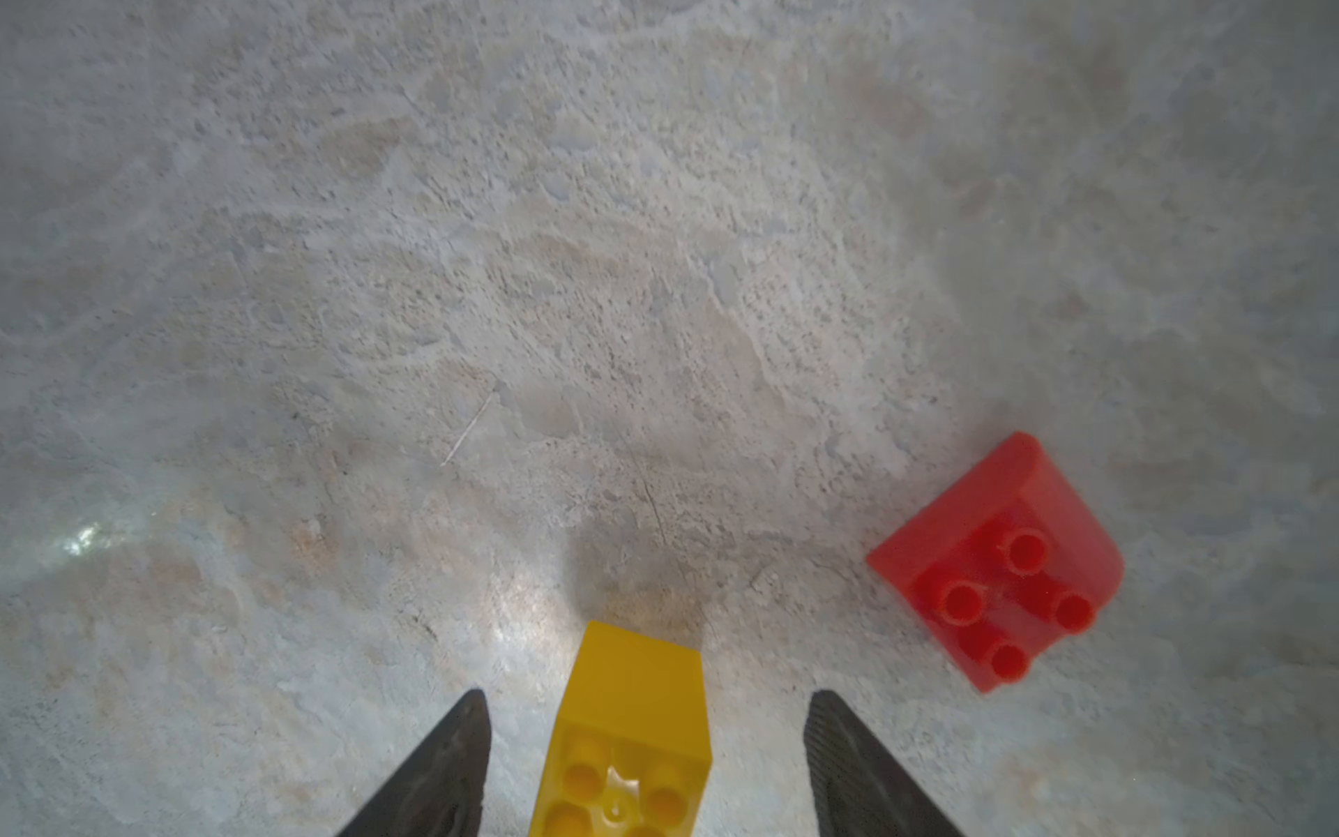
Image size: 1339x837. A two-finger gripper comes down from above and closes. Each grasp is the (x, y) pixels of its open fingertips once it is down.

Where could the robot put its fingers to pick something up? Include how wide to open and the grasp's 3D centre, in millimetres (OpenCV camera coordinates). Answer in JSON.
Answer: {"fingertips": [[878, 426], [1078, 683]], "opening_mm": 80, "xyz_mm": [81, 28, 115]}

